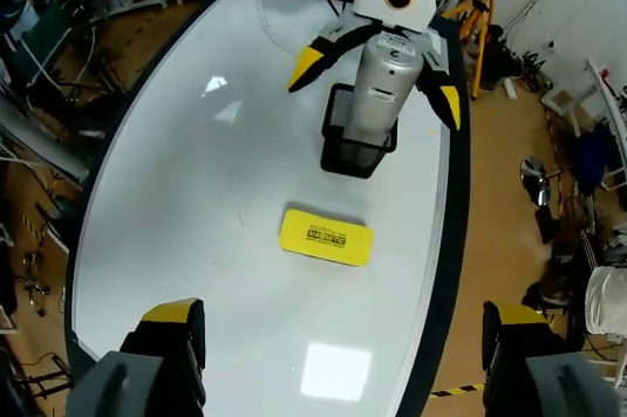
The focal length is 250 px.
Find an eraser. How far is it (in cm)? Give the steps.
Location: (326, 236)
Opposite edges: (280, 227), (371, 249)
Span in pixels = √((371 − 280)² + (249 − 227)²) = 94 px
Real span ≈ 11.1 cm
Depth = focal length × real span / span in pixels = 250 × 11.1 / 94 = 29.5 cm
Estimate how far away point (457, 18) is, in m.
1.484
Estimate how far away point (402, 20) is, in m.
0.204
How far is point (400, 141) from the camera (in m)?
0.368
